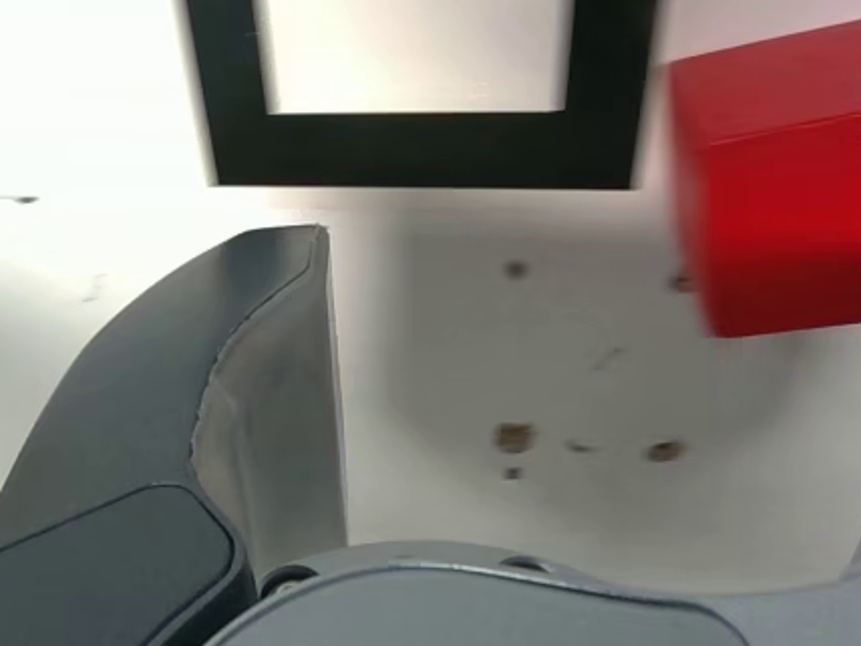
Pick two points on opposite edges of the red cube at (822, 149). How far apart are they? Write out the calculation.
Actual size ≈ 5.4 cm
Edges: (808, 30), (843, 324)
Size in the image = √((843 − 808)² + (324 − 30)²) = 296 px
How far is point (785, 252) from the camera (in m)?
0.128
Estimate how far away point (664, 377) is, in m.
0.198
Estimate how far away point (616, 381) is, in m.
0.201
